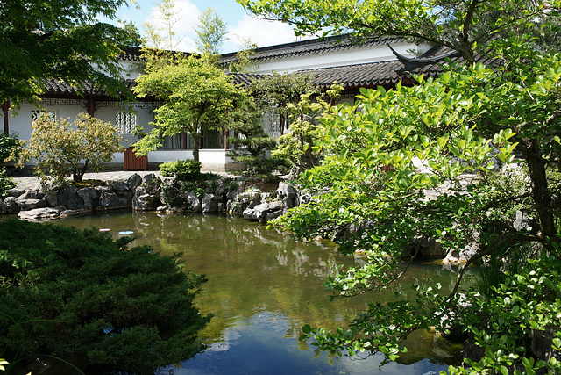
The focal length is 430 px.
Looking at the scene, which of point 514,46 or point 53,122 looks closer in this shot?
point 514,46

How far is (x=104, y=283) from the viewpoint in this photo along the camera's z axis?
3371 millimetres

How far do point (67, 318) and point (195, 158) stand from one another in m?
11.4

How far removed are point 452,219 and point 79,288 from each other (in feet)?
8.78

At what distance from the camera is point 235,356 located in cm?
420

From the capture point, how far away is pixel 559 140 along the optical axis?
6.00 ft

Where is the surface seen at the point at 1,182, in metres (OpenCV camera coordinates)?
(-6.01, -0.11, 9.23)

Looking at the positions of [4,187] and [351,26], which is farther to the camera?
[4,187]

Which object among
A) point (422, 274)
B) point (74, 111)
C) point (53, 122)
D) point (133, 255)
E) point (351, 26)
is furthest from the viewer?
point (74, 111)

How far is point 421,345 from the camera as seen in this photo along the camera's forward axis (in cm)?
441

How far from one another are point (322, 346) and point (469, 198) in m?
1.21

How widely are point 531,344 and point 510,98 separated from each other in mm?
1962

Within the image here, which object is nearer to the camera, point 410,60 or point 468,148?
point 468,148

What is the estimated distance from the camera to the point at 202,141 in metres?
18.7

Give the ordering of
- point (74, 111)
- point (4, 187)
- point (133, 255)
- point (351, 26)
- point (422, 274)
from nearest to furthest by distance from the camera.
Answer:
1. point (351, 26)
2. point (133, 255)
3. point (422, 274)
4. point (4, 187)
5. point (74, 111)

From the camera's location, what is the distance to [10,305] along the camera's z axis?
9.11 feet

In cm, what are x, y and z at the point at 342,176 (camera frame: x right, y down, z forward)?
(29, -5, 202)

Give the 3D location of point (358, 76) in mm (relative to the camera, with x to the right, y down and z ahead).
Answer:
(2685, -3780, 14680)

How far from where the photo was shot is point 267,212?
36.2 ft

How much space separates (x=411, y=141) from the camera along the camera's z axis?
2055 mm

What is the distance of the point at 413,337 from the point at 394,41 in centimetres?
1486

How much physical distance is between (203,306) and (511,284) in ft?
12.5

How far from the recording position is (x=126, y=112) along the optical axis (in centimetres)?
1816
